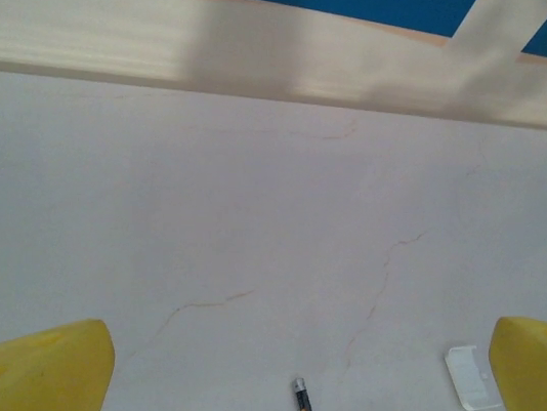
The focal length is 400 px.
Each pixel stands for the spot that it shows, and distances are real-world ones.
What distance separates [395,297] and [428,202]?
15.7cm

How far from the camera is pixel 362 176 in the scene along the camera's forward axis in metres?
0.508

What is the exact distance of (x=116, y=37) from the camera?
1.553 feet

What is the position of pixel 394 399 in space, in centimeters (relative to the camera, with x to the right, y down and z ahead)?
(10.6, 16.9, 35.2)

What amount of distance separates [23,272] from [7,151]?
0.139 meters

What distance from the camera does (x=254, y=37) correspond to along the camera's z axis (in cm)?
49.7

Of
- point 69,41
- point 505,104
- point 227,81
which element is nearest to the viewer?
point 69,41

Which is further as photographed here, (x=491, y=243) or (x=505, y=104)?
(x=505, y=104)

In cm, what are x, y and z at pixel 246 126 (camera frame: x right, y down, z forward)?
(-3.4, -10.0, 51.1)

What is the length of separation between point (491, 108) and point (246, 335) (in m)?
0.568

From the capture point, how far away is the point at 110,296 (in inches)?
13.66

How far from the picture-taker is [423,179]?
1.752 feet

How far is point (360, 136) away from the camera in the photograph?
55.5 centimetres

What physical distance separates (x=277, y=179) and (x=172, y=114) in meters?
0.152

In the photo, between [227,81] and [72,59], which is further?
[227,81]

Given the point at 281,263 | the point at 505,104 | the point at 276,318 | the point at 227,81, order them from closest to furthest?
the point at 276,318
the point at 281,263
the point at 227,81
the point at 505,104

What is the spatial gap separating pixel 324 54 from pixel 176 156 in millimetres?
242

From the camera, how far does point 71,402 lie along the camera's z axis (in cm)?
8.3

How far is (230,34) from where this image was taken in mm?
490

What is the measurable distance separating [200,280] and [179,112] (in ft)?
0.738

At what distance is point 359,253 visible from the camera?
1.430 feet

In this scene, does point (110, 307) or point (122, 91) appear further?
point (122, 91)

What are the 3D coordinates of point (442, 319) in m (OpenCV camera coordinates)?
(0.175, 0.118, 0.411)
